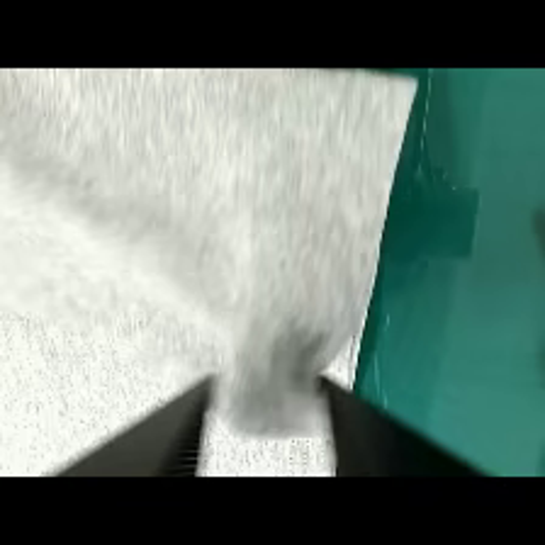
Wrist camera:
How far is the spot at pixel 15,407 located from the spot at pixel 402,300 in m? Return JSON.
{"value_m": 0.190}
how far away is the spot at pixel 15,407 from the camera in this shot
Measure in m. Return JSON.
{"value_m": 0.275}
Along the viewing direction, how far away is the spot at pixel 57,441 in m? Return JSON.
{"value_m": 0.279}
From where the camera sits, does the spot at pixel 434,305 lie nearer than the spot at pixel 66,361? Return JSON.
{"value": true}
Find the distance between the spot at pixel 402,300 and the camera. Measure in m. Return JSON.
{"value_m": 0.216}
